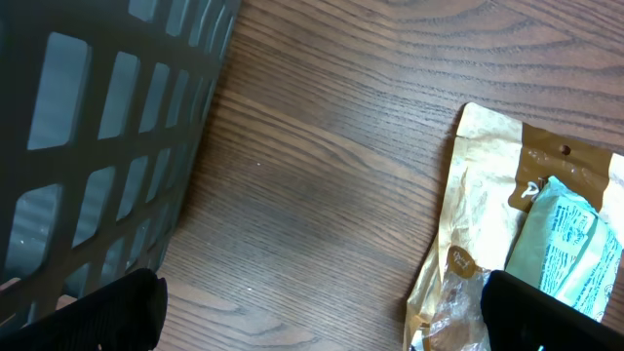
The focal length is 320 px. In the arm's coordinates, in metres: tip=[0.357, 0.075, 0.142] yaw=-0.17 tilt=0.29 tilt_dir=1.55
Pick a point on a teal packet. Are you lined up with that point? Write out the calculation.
Teal packet: at (566, 253)
Spot straight below the gripper: (320, 188)
Offset right in the picture ≈ 0.154 m
Offset up in the picture ≈ -0.028 m
Picture right, in the arm's axes = (cos(yaw), sin(yaw)) = (cos(-0.17), sin(-0.17)) = (0.986, -0.169)
Picture up, in the arm's axes = (-sin(yaw), cos(yaw)) = (0.169, 0.986)
Move = offset right × picture right + offset up × picture up = 0.154 × (0.986, -0.169) + (-0.028) × (0.169, 0.986) = (0.147, -0.054) m
Goal = tip + move = (0.357, 0.075) + (0.147, -0.054) = (0.504, 0.021) m
Length of the move = √(0.147² + (-0.054)²) = 0.157 m
Lined up (within 0.02 m)? 0.157 ≥ 0.02, so no
